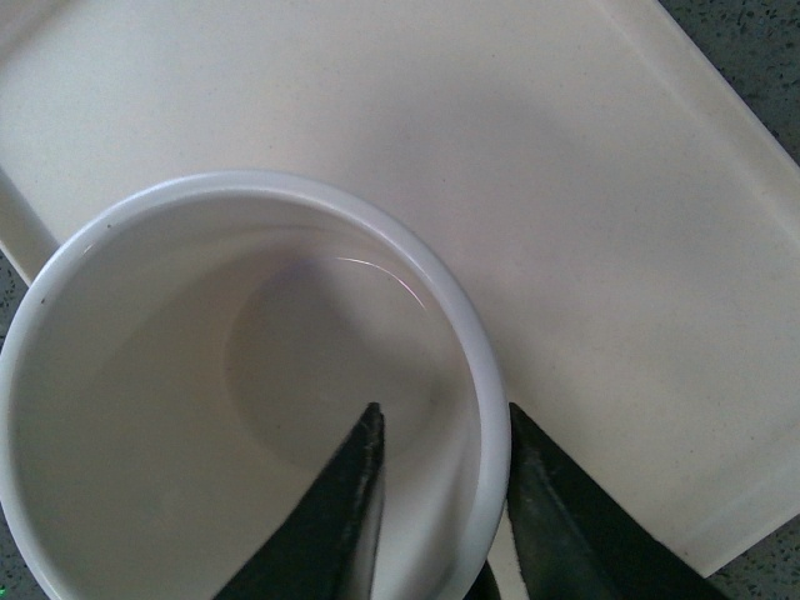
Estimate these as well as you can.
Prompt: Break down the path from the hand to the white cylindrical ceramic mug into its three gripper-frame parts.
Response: Left: 0.070 m; up: 0.004 m; forward: 0.023 m

